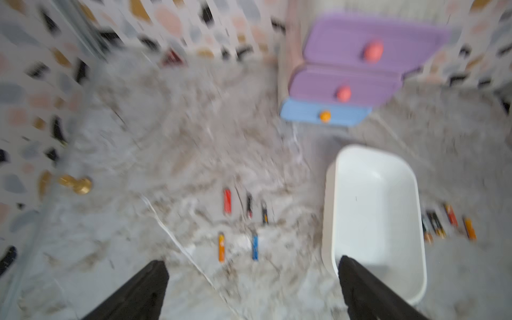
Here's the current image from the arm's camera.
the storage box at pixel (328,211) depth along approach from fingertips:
20 cm
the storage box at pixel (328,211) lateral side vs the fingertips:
Right
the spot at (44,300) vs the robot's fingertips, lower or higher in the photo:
Lower
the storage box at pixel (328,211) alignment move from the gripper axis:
Right 14 cm, down 13 cm
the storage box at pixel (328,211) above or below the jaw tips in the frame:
Above
